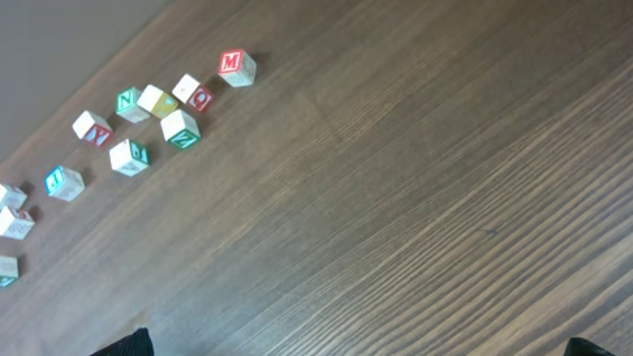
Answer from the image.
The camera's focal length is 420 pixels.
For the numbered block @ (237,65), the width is 4.1 centimeters.
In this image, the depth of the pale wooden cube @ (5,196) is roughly 56.3 centimeters.
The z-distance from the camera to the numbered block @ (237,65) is 48.4 centimeters.
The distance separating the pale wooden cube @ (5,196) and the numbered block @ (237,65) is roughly 37.5 centimeters.
